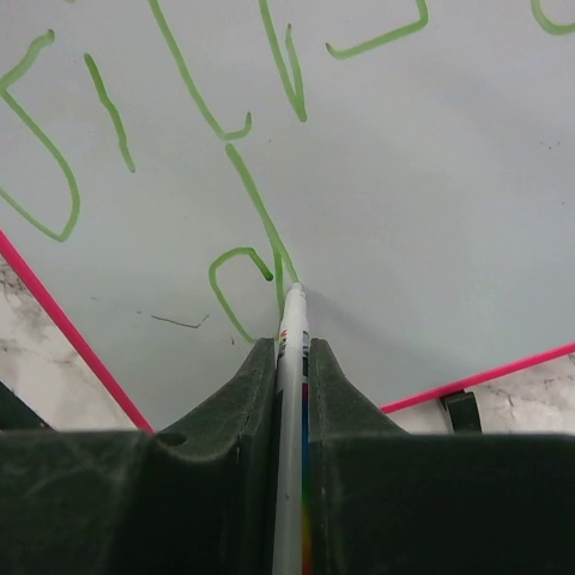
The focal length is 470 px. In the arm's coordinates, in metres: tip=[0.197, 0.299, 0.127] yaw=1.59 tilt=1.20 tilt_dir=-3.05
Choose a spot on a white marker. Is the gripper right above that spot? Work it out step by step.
White marker: at (292, 334)
Going straight down, the gripper lands at: (296, 352)
Error right in the image ≈ -0.001 m
Error up in the image ≈ 0.005 m
Image right, in the arm's axes = (cos(yaw), sin(yaw)) = (cos(1.59), sin(1.59)) = (-0.019, 1.000)
Image up, in the arm's axes = (-sin(yaw), cos(yaw)) = (-1.000, -0.019)
Move = error right × image right + error up × image up = -0.001 × (-0.019, 1.000) + 0.005 × (-1.000, -0.019) = (-0.005, -0.001) m
Goal = tip + move = (0.197, 0.299) + (-0.005, -0.001) = (0.192, 0.298) m
Length of the move = √((-0.005)² + (-0.001)²) = 0.005 m
Lined up (within 0.02 m)? 0.005 < 0.02, so yes
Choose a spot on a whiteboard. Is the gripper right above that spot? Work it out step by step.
Whiteboard: at (468, 173)
Going straight down, the gripper lands at: (296, 352)
Error right in the image ≈ 0.061 m
Error up in the image ≈ 0.066 m
Image right, in the arm's axes = (cos(yaw), sin(yaw)) = (cos(1.59), sin(1.59)) = (-0.019, 1.000)
Image up, in the arm's axes = (-sin(yaw), cos(yaw)) = (-1.000, -0.019)
Move = error right × image right + error up × image up = 0.061 × (-0.019, 1.000) + 0.066 × (-1.000, -0.019) = (-0.067, 0.060) m
Goal = tip + move = (0.197, 0.299) + (-0.067, 0.060) = (0.130, 0.359) m
Length of the move = √((-0.067)² + 0.060²) = 0.090 m
Lined up (within 0.02 m)? 0.090 ≥ 0.02, so no
